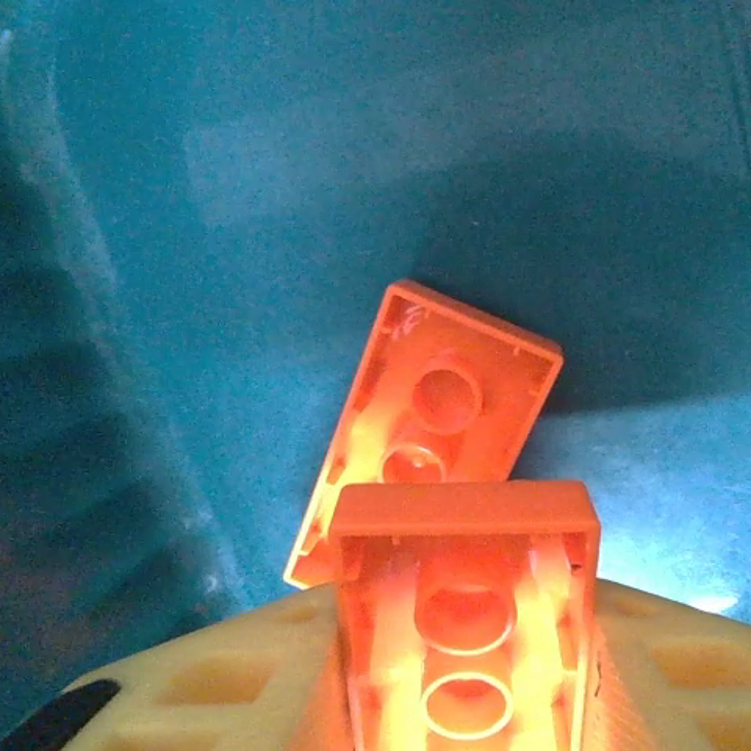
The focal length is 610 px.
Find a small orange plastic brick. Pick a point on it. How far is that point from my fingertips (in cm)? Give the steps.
Where the fingertips would meet: at (464, 607), depth ≈ 9.3 cm
Small orange plastic brick: at (468, 579), depth ≈ 7.8 cm
Forward = object depth − fingertip depth = 7.8 − 9.3 = -1.5 cm
Right of the fingertips ≈ 0.0 cm
Down from the fingertips ≈ -0.9 cm
Total distance = √(forward² + right² + down²) = √((-1.5)² + 0.0² + (-0.9)²) = 1.7 cm
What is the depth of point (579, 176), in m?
0.105
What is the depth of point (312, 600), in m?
0.083
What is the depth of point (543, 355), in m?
0.100
